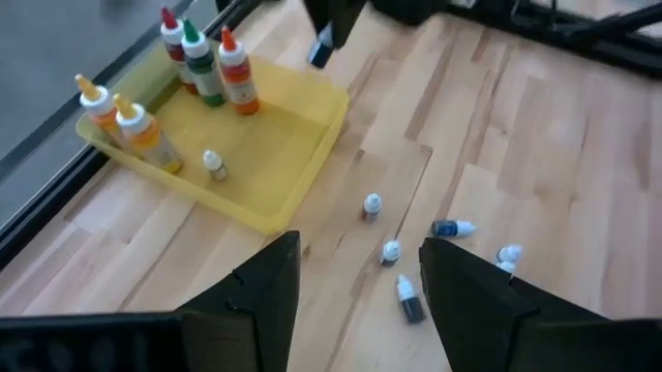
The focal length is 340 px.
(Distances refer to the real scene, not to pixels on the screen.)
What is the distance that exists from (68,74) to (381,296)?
6.488 feet

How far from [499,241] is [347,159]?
0.203m

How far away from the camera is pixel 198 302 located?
62 millimetres

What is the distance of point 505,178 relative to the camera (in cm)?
42.1

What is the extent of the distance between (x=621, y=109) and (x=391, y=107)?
1.104ft

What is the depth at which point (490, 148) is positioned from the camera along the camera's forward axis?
44.2 cm

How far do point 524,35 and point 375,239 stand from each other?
0.438 meters

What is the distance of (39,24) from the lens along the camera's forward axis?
5.826 feet

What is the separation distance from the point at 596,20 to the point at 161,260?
2.438ft

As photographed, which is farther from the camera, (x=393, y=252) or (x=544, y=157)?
(x=544, y=157)

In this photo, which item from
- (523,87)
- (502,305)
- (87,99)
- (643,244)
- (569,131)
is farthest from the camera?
(523,87)

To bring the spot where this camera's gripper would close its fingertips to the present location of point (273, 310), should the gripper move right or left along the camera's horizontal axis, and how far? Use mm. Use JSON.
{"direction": "left", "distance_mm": 23}

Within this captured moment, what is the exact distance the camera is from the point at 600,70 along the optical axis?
0.516 m

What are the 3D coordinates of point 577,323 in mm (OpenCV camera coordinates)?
(36, 20, 48)

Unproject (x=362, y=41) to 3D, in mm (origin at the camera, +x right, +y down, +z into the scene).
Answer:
(45, -234, 530)

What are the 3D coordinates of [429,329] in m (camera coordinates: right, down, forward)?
(0.096, 0.141, 0.336)

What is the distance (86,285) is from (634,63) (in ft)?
2.597

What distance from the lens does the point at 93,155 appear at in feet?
1.314

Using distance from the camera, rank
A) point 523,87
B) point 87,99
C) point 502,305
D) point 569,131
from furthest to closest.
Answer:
1. point 523,87
2. point 569,131
3. point 87,99
4. point 502,305

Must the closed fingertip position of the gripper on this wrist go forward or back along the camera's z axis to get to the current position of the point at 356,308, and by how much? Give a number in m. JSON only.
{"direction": "forward", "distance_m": 0.234}

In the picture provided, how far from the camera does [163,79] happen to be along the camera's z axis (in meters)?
0.445

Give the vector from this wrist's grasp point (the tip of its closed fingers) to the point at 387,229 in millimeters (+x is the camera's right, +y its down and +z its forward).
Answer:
(51, 28, 275)

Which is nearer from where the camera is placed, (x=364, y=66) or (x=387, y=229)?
(x=387, y=229)

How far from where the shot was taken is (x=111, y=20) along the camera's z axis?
5.974ft

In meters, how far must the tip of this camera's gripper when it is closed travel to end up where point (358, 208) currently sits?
0.287

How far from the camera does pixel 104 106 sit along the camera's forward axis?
0.331 meters
